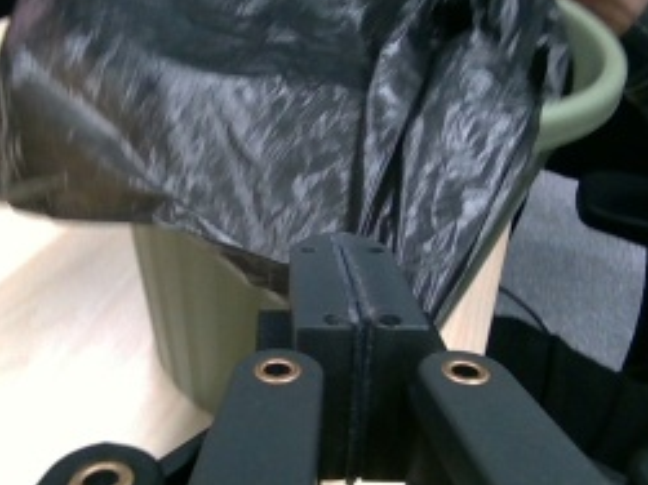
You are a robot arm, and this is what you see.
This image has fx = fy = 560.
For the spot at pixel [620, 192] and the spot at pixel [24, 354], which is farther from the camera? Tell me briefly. The spot at pixel [620, 192], it's more distant.
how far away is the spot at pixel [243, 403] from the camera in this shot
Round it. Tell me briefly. Approximately 0.06 m.
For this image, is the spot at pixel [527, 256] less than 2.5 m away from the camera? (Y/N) Y
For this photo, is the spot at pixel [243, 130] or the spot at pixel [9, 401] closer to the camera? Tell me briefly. Going with the spot at pixel [243, 130].
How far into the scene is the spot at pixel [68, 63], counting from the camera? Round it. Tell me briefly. About 0.15 m from the camera.
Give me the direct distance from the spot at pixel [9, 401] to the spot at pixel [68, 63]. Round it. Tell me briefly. My estimate is 0.21 m.
